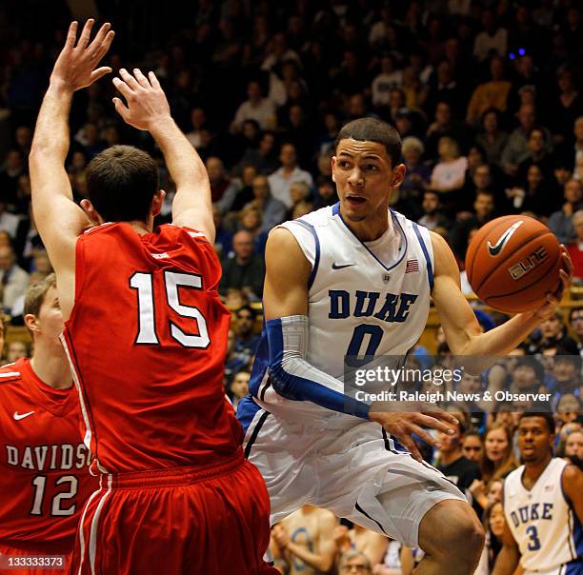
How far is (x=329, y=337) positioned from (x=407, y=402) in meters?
0.67

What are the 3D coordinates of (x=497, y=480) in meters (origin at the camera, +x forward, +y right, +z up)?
(7.82, 1.51, -1.41)

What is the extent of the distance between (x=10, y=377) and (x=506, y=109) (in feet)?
29.5

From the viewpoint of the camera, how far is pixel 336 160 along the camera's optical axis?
15.8 ft

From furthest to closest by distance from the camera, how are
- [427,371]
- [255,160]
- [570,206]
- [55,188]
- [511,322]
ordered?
[255,160] > [570,206] > [427,371] > [511,322] > [55,188]

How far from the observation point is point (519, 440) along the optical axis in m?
7.43

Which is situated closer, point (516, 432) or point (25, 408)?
point (25, 408)

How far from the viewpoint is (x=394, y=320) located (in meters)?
4.81

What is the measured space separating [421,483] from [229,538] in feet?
3.78

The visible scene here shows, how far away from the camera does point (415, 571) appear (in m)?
4.46

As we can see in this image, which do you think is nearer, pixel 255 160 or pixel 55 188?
pixel 55 188

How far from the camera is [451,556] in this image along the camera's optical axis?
4320 millimetres

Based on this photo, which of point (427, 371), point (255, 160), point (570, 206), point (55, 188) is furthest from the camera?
point (255, 160)

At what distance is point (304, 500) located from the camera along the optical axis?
15.9 feet

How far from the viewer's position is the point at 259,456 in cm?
484

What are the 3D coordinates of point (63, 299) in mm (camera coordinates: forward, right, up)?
(3695, -787, -41)

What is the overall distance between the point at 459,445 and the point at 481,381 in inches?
22.9

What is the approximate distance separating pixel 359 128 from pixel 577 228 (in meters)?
5.81

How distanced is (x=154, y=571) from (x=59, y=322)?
1.68 meters

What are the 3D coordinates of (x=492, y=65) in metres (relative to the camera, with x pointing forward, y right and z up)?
(12.88, 2.42, 2.67)

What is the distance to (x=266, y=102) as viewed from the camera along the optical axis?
14.9 m

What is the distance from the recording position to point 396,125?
12883 millimetres

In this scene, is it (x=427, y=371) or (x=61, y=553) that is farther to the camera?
(x=427, y=371)
